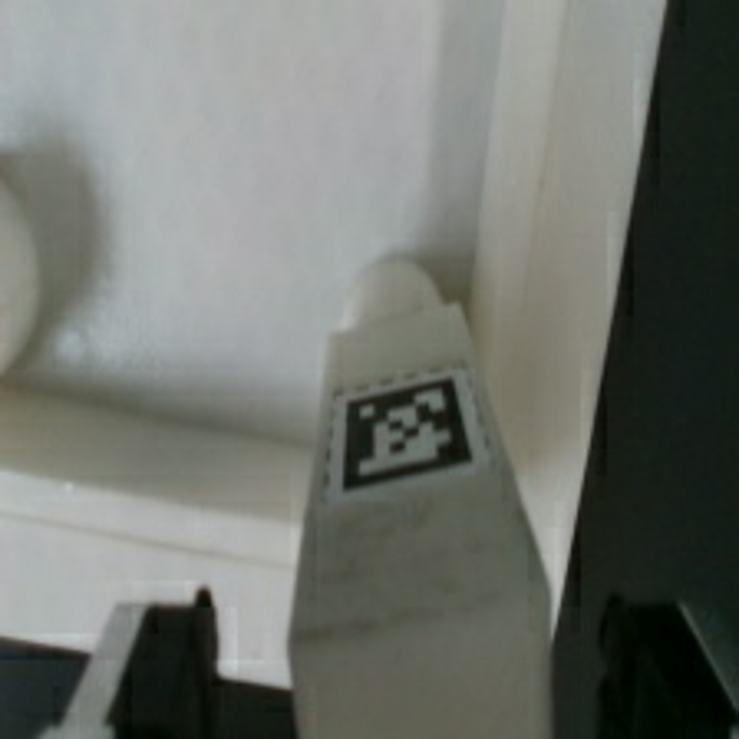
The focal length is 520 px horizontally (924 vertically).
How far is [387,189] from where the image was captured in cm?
14.0

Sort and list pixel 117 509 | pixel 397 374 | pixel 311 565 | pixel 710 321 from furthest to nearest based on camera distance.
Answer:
pixel 710 321 > pixel 117 509 > pixel 397 374 > pixel 311 565

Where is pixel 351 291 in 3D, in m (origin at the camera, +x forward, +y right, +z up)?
(0.143, -0.006, 0.011)

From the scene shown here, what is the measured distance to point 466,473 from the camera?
0.078 m

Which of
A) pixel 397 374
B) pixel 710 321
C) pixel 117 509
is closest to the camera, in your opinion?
pixel 397 374

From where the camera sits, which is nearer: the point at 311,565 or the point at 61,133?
the point at 311,565

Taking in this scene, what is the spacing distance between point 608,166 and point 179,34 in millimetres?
104

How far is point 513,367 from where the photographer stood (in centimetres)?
12.4

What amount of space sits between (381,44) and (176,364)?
0.075m

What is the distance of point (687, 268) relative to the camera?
5.78 inches

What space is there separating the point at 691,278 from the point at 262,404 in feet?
0.404

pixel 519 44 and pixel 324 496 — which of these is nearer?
pixel 324 496

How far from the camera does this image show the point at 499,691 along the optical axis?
0.064 meters

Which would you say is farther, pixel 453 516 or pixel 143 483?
pixel 143 483

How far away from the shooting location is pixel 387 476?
0.081 meters

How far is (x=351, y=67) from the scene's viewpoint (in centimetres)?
13.3

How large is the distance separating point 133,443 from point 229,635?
0.039 metres

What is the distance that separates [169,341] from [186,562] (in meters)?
0.037

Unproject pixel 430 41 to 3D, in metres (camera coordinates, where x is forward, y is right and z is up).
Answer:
(0.133, 0.014, 0.046)

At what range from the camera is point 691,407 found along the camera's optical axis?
0.155 metres

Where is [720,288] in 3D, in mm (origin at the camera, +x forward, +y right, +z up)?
(148, 98, 12)

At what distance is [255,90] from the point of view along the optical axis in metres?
0.134
